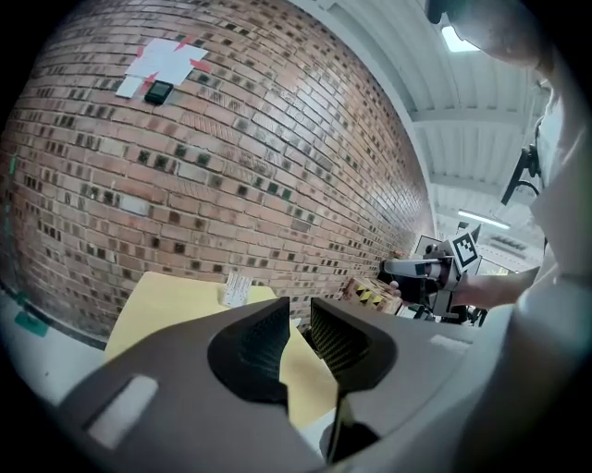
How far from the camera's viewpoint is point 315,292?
3.232 ft

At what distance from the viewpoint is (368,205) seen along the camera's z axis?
3.315ft

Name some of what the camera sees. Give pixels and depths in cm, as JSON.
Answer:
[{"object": "brick wall", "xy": [277, 165], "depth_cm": 57.9}]

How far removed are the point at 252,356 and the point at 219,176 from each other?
575 mm

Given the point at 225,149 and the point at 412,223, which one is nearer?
the point at 225,149

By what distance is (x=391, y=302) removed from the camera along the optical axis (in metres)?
0.895

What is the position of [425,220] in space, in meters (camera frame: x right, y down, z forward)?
(2.592, -0.251, 2.265)

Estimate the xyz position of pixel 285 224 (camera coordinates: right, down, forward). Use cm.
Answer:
(-6.2, -3.8, 68.9)

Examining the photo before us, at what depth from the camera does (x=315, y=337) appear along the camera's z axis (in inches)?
3.55

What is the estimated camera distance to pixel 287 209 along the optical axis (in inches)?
26.36

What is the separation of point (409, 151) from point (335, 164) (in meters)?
1.263

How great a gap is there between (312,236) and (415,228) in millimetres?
2257

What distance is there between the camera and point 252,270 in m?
0.669

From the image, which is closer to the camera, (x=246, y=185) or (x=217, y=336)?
(x=217, y=336)

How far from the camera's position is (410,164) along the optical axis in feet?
4.186

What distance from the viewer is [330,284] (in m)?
1.050

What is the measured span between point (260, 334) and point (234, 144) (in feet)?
1.995
